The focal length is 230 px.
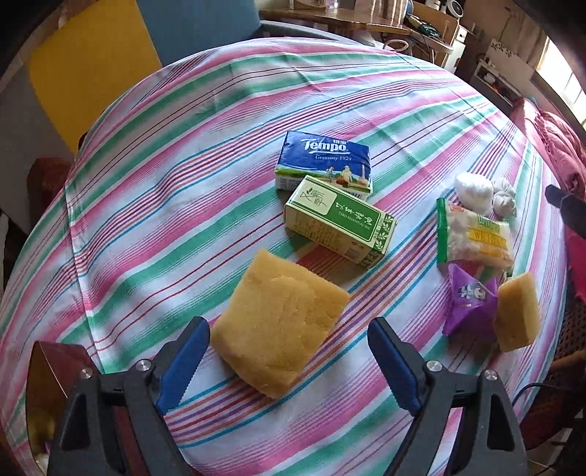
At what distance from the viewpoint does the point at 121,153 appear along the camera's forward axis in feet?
0.607

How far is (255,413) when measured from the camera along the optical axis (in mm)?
118

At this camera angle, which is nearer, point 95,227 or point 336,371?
point 336,371

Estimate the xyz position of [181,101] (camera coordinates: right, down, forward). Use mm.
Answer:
(-120, -175, 190)

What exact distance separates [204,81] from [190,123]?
60 mm

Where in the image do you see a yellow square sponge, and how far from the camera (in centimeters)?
(280,329), 10.9 centimeters

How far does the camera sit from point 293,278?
0.384ft

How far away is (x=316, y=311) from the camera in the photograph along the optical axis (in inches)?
4.38

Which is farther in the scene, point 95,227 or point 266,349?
point 95,227

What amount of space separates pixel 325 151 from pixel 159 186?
15.4 centimetres

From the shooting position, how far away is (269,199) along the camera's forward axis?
0.579 ft

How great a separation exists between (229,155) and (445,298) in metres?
0.227

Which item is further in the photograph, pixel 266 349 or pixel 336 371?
pixel 336 371

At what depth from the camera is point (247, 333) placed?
0.110 meters

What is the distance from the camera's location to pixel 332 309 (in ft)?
0.366

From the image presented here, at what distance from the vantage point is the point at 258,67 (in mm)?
206

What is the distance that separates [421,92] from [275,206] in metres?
0.344

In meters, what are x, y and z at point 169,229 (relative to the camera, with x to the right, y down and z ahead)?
(-0.098, -0.022, 0.166)
